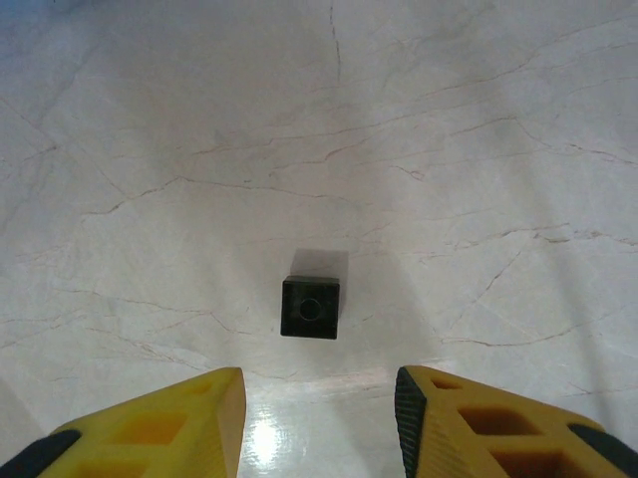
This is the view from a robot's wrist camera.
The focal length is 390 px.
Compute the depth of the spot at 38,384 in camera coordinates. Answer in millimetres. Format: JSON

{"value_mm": 257}

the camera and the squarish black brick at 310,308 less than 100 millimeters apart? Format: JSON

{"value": false}

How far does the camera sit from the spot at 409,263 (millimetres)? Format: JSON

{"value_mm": 237}

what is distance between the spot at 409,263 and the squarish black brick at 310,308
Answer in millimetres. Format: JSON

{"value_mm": 66}

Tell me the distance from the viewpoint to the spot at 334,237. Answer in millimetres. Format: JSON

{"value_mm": 238}

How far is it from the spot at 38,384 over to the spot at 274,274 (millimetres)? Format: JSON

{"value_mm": 176}

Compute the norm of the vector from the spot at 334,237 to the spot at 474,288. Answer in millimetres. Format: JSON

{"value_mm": 90}

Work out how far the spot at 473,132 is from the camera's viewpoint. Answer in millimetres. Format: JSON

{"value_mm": 229}

